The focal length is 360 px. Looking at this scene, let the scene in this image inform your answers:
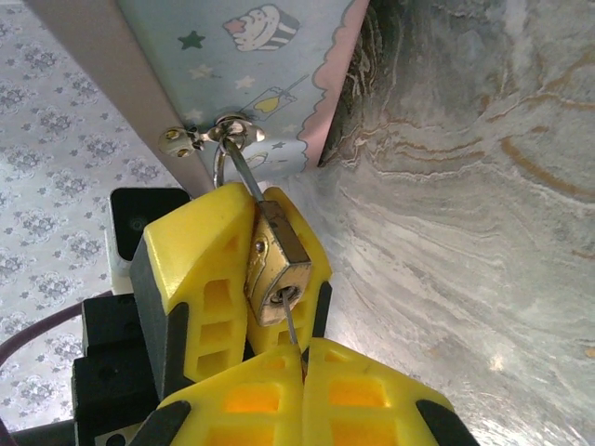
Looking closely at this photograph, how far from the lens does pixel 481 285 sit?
106 millimetres

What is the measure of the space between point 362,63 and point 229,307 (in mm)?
105

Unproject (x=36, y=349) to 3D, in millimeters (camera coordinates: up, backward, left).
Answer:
(-218, -616, 451)

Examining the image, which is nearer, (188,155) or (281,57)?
(281,57)

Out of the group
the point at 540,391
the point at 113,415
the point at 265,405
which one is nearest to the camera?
the point at 265,405

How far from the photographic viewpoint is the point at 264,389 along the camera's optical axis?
0.071m

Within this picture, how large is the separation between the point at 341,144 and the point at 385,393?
0.132 metres

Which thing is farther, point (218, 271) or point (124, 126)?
point (124, 126)

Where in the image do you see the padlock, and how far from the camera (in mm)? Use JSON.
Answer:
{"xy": [276, 269], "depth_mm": 94}

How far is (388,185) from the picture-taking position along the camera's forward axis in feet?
0.475

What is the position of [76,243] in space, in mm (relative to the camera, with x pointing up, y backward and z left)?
(-38, -634, 392)

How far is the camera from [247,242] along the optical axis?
0.345 feet

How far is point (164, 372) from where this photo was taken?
0.102 m

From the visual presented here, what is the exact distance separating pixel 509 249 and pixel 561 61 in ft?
0.147

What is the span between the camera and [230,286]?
0.104m

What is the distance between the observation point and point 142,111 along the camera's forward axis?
3.99 inches

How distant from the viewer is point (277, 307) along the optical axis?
0.101 metres

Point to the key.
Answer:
(293, 327)

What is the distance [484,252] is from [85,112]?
724 millimetres
